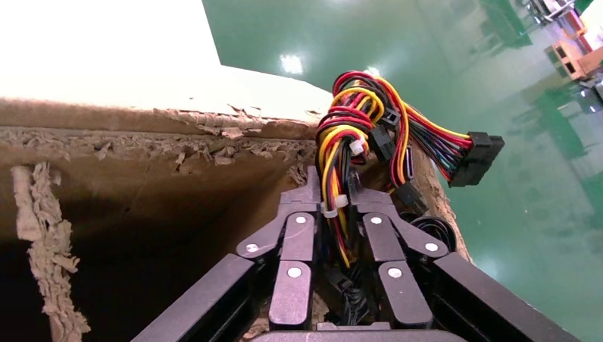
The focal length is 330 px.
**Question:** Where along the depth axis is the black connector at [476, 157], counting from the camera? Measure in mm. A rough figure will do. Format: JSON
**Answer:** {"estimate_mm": 176}

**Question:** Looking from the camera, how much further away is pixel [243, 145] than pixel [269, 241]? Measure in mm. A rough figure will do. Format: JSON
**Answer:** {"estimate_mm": 57}

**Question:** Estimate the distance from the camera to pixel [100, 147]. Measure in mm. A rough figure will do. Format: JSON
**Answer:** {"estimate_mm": 127}

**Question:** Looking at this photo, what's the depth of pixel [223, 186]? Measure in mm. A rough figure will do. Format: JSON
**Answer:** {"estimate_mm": 191}

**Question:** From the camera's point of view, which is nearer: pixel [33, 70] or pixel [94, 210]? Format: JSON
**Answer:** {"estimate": "pixel [33, 70]"}

